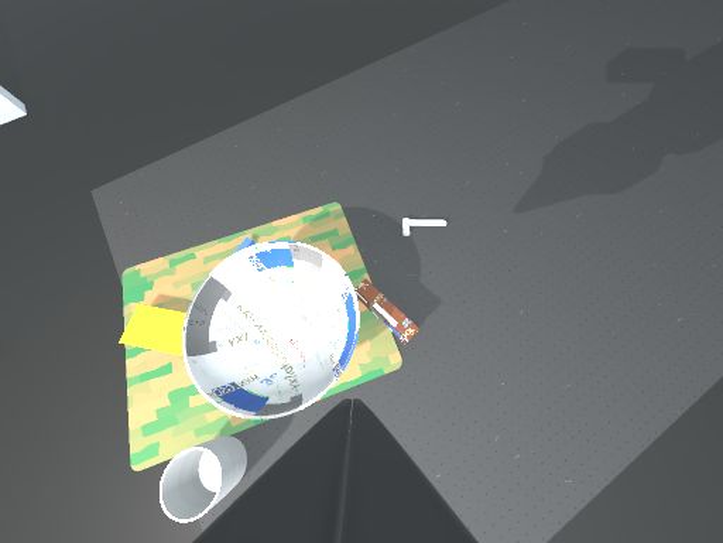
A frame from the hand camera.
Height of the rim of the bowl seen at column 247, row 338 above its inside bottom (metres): 0.08
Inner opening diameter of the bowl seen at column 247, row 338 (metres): 0.16
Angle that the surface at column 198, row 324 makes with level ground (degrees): 77
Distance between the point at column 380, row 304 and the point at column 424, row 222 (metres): 0.15
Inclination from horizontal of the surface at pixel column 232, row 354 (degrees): 56
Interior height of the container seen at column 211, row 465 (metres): 0.05
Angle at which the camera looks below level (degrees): 69
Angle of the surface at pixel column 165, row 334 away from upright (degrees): 90
